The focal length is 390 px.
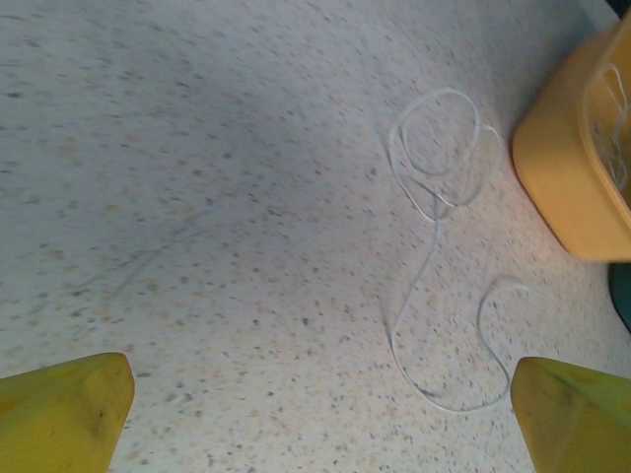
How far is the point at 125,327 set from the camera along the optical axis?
0.538ft

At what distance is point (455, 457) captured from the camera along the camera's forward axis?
9.33 inches

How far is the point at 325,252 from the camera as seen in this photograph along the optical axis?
0.717 feet

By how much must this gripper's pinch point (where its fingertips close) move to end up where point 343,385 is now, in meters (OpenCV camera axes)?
(0.014, 0.047, 0.116)

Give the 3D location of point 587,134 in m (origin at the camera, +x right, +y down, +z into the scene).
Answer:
(0.182, -0.068, 0.255)

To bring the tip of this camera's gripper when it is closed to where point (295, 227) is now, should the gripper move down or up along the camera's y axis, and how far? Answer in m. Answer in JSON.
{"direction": "up", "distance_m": 0.039}

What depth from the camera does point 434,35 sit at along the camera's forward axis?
30.0 centimetres

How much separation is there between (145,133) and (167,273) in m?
0.068

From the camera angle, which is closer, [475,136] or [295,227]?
[295,227]

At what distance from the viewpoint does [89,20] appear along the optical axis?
0.179m

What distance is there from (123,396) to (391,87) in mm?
248

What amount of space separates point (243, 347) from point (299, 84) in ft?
0.505

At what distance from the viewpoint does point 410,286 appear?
244 millimetres

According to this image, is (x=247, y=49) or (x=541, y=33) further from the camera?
(x=541, y=33)

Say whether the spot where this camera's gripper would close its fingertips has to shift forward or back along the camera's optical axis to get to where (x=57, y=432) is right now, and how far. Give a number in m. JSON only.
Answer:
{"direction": "back", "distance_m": 0.024}

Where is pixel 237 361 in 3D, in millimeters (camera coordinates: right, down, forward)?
(-38, 60, 184)

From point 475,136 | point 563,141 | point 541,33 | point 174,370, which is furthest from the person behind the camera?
point 541,33

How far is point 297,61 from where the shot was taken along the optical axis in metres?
0.232

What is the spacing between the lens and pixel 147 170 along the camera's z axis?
0.180 metres

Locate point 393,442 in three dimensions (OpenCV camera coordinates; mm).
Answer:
(45, 118, 218)

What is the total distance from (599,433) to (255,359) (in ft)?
0.486

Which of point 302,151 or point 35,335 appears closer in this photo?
point 35,335

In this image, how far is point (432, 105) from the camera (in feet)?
0.933

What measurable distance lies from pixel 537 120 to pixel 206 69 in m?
0.250

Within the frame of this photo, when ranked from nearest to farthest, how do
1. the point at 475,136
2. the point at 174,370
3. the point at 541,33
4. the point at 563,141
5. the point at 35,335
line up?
the point at 35,335
the point at 174,370
the point at 563,141
the point at 475,136
the point at 541,33

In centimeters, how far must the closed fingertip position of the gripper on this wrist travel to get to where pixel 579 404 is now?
5.3

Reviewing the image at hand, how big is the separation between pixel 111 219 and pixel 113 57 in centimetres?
7.9
